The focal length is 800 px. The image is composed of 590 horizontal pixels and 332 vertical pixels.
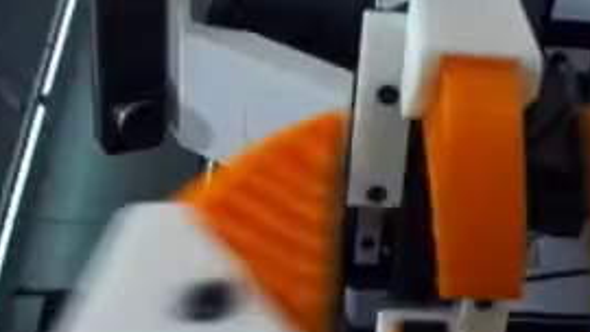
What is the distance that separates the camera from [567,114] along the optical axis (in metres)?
0.321

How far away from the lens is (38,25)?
3.396 m

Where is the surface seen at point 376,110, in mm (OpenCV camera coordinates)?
(27, -19, 267)

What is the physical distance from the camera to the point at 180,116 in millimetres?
352

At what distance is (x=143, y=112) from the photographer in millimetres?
355

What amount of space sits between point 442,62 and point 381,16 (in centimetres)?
6.5

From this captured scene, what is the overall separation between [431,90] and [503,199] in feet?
0.124

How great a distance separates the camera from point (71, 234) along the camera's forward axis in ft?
10.583

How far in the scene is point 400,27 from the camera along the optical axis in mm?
254

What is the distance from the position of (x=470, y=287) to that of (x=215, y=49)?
0.588 feet

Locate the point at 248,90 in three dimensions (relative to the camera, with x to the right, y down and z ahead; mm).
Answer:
(-18, -30, 323)

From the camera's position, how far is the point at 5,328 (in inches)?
118.97

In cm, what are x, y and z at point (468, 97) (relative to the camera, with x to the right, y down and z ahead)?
(4.0, -1.6, 18.4)

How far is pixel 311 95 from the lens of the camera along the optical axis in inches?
11.99

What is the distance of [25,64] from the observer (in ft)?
10.956
